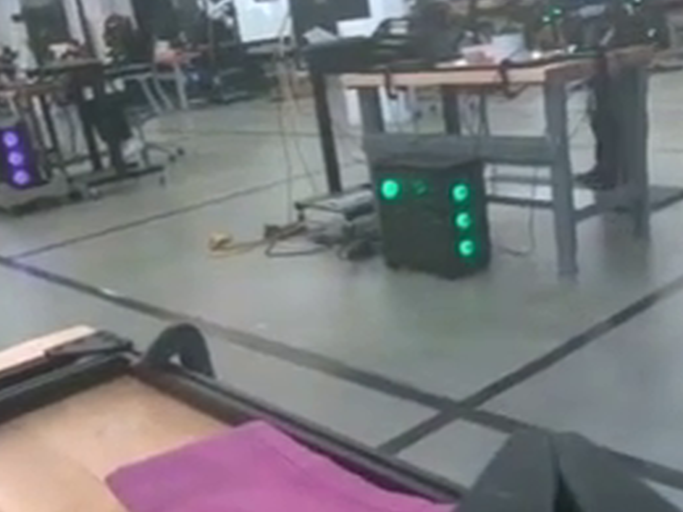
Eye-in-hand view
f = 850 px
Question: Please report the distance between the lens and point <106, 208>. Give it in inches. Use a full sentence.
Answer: Looking through the camera, point <106, 208> is about 227.0in away.

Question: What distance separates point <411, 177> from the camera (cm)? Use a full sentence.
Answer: The distance from the camera to point <411, 177> is 362.7cm.

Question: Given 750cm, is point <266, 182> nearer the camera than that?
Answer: yes

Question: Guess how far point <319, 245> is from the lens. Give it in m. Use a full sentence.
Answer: The distance between the lens and point <319, 245> is 4.454m.

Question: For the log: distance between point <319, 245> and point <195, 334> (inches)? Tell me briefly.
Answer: Straight-line distance, point <319, 245> to point <195, 334>: 144.0in.

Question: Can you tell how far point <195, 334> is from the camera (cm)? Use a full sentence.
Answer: From the viewpoint of this photo, point <195, 334> is 79.9cm away.

